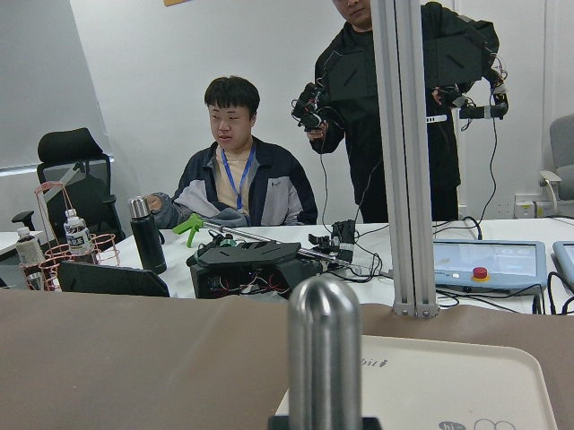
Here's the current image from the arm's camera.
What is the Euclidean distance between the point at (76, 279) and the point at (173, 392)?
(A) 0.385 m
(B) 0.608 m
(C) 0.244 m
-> (B)
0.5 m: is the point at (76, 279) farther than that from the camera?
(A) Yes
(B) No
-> (A)
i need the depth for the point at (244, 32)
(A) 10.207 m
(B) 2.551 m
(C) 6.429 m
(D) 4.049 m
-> (B)
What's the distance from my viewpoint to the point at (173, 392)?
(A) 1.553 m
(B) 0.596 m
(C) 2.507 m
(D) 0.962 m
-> (B)
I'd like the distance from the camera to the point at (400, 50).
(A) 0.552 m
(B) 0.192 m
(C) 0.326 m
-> (A)
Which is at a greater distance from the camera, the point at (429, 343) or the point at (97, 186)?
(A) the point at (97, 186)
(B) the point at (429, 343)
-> (A)
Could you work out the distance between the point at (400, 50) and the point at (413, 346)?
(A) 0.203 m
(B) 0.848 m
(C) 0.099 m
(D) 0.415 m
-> (D)
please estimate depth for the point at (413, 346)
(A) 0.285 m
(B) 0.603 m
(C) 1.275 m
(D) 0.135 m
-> (B)
